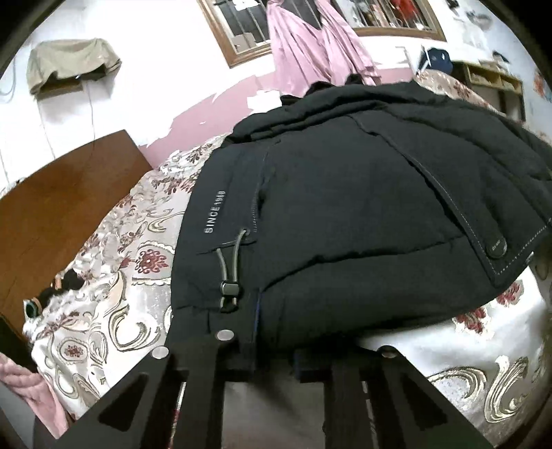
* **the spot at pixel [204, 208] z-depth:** 208 millimetres
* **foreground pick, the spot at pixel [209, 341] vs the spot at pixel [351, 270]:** The spot at pixel [209, 341]
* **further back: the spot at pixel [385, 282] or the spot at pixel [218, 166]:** The spot at pixel [218, 166]
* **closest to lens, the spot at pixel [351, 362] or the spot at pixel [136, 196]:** The spot at pixel [351, 362]
